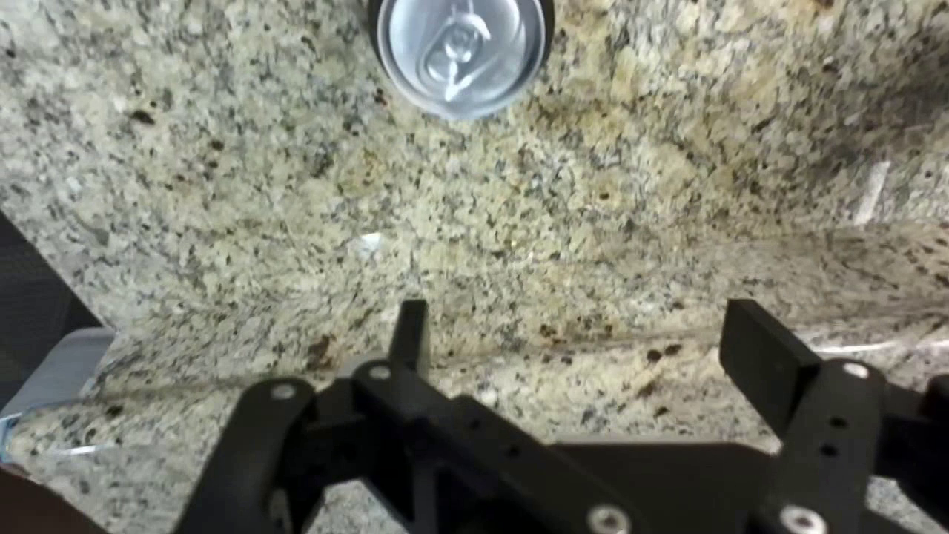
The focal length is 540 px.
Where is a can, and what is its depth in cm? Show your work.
Location: (463, 49)
Edges: (379, 59), (546, 59)
Size in pixels = 546 − 379 = 167 px
Actual size ≈ 5.6 cm
Depth = focal length × actual size ÷ size in pixels = 540 × 5.6 ÷ 167 = 18.1 cm
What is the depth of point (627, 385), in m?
0.309
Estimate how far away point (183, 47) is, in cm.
29.5
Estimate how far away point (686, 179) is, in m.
0.355
